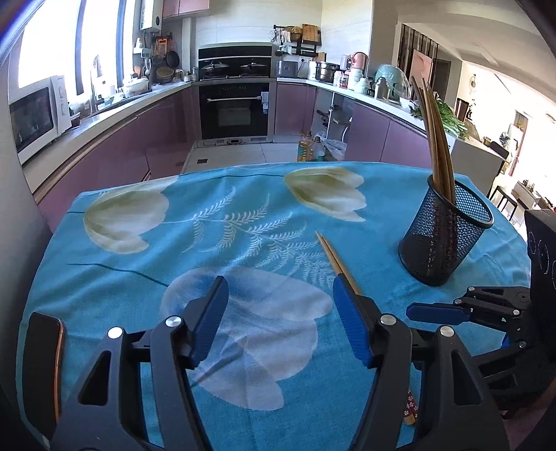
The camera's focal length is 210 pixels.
How far is point 278,182 from where the picture was taken? Point 278,182 sits about 297 mm away.
Depth of point 204,159 from the viewer? That's 1970 mm.
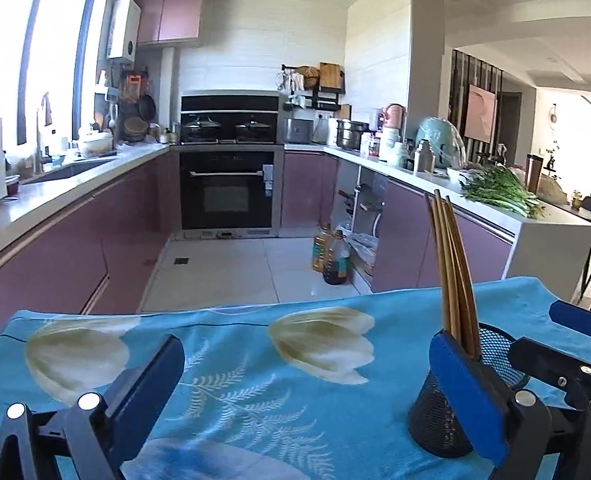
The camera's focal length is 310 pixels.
How far is point 323,408 from where the picture was taken? Point 323,408 sits about 253 mm away.
Depth of point 386,56 from the viewer? That's 1859 mm.
